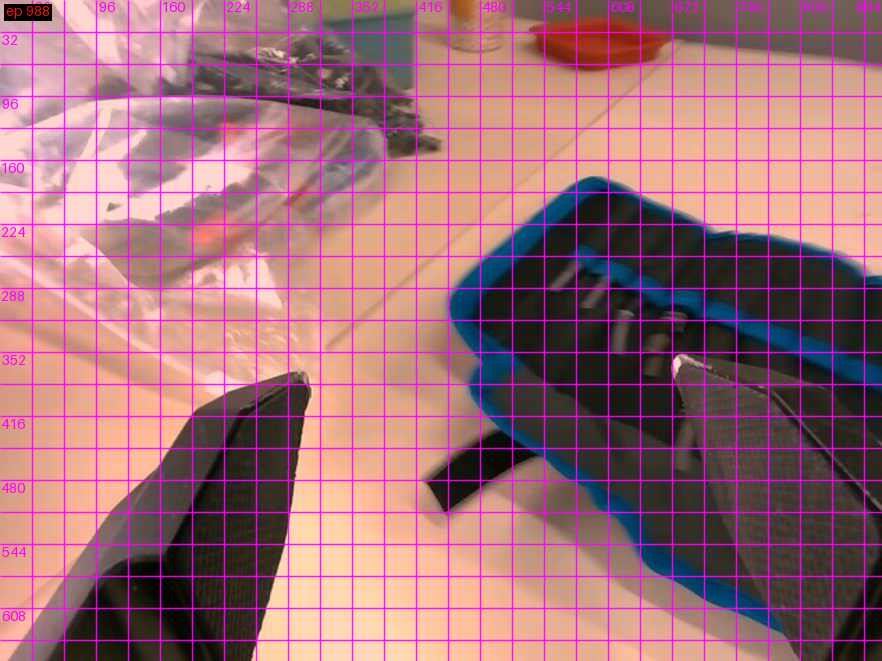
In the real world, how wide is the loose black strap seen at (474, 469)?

Looks like 14 millimetres.

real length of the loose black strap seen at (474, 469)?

Somewhere around 33 millimetres.

